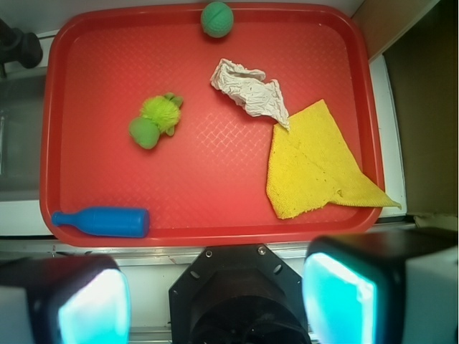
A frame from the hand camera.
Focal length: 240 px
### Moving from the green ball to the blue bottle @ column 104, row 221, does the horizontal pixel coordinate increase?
No

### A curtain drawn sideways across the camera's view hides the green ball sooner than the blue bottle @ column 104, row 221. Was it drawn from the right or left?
Right

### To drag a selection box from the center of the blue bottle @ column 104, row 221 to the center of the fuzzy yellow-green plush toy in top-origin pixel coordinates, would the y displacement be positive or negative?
Negative

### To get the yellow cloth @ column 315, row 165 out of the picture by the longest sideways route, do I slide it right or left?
Left

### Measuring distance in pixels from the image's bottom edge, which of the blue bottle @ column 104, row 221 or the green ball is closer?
The blue bottle

